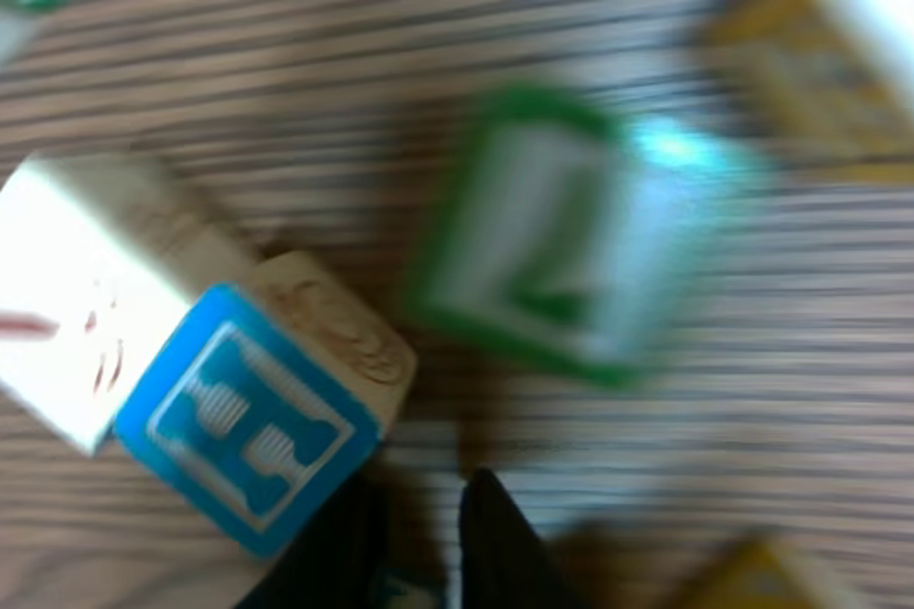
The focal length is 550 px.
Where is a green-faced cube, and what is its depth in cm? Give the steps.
Pixel: (591, 202)
Endpoints: (532, 359), (625, 121)
Apparent size = √((625 - 532)² + (359 - 121)²) = 256 px
Real size ≈ 4.2 cm
Depth = focal length × real size / apparent size = 550 × 4.2 / 256 = 9.0 cm
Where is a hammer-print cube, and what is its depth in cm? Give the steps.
Pixel: (244, 425)
Endpoints: (163, 350), (324, 500)
Apparent size = √((324 - 163)² + (500 - 350)²) = 220 px
Real size ≈ 3.2 cm
Depth = focal length × real size / apparent size = 550 × 3.2 / 220 = 8.0 cm
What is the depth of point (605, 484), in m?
0.10
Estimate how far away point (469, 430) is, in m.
0.10
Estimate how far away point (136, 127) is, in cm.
10.2
